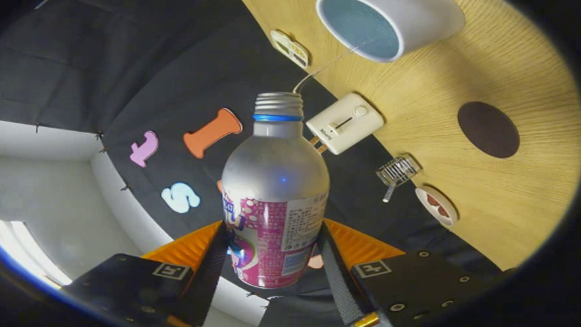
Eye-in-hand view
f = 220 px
Q1. How much is the width of the silver bottle?
A1. 5.6 centimetres

Q2. Depth estimate for the white mug, please.
A2. 7.3 centimetres

